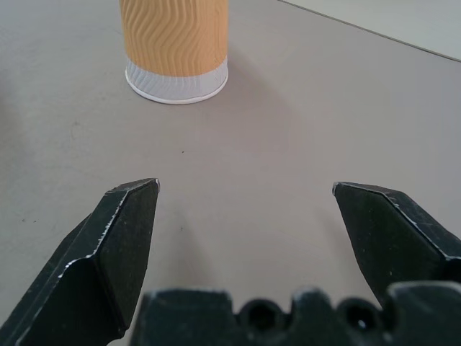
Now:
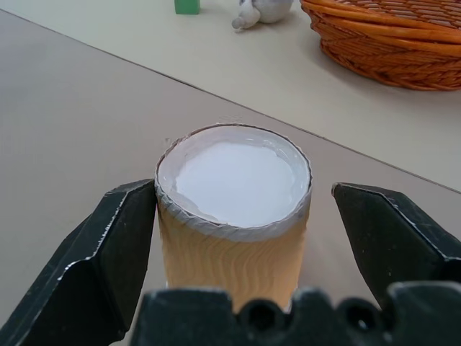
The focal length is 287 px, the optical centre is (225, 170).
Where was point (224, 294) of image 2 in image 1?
on the gripper
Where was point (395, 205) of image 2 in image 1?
on the gripper
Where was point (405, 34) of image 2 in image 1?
out of view
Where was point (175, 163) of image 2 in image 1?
out of view
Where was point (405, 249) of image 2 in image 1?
on the gripper
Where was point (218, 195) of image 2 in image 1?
out of view
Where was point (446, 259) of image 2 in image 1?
on the gripper
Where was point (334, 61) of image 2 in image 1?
out of view
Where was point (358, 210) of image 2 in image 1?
on the gripper
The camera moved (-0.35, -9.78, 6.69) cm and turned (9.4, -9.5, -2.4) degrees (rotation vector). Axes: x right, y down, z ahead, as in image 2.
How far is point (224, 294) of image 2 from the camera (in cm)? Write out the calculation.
Same point in image 1: it moves with the camera, so can't triangulate
Depth ≈ 5.4 cm
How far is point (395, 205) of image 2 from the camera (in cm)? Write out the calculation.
Same point in image 1: it moves with the camera, so can't triangulate
Depth ≈ 7.2 cm
